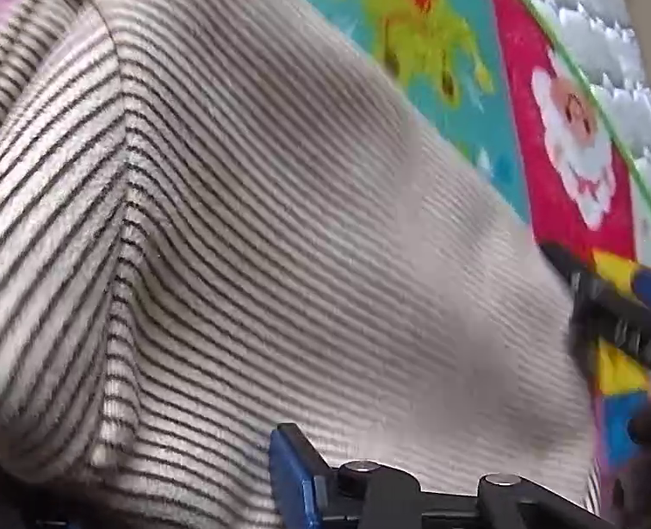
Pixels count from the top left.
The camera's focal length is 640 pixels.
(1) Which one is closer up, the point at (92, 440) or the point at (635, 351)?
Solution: point at (92, 440)
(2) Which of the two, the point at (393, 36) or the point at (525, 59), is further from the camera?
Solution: point at (525, 59)
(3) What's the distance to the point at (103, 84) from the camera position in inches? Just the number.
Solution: 4.3
